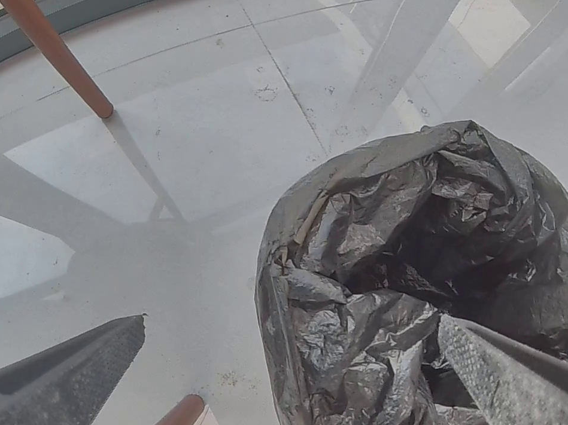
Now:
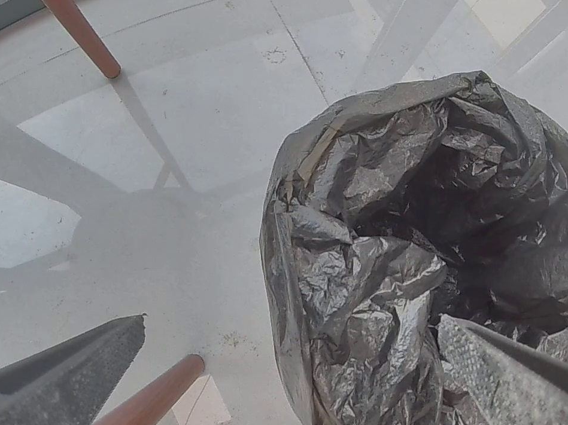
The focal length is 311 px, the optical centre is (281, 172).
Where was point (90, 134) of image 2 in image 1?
[84, 174]
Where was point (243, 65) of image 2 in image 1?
[234, 104]
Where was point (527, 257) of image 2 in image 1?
[517, 296]
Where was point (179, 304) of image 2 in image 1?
[177, 345]
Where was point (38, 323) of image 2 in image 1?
hidden
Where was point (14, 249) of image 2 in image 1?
[9, 290]
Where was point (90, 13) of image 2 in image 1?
[81, 52]
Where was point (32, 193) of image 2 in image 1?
[27, 233]
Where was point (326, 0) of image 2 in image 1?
[315, 35]
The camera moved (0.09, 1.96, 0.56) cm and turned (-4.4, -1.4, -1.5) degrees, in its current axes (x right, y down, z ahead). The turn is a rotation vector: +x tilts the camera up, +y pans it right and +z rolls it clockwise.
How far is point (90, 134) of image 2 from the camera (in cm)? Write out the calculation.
In image 1: (84, 174)
Lens distortion: too large to triangulate
Depth: about 40.5 cm
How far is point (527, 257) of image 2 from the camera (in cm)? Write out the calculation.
In image 1: (517, 296)
Lens distortion: too large to triangulate
Depth: about 19.1 cm
